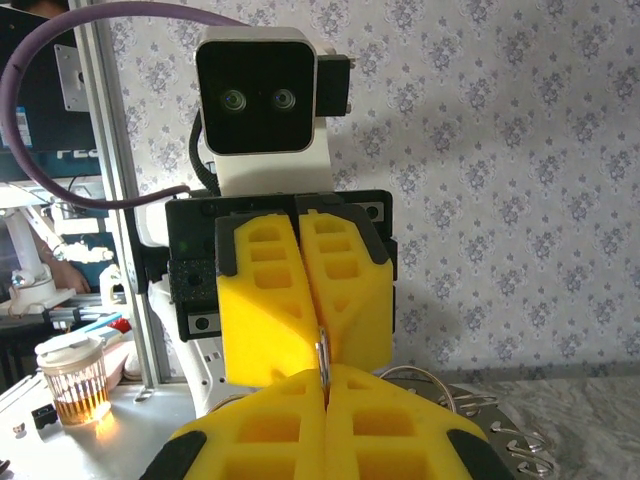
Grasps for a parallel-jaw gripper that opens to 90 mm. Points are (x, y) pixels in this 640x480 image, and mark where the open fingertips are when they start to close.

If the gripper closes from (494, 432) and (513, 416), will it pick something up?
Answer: Yes

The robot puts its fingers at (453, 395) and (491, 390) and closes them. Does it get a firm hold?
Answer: No

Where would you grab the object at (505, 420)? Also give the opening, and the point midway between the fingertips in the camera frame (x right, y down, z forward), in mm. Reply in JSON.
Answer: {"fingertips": [[492, 423], [516, 419]], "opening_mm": 38, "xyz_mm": [268, 266, 567]}

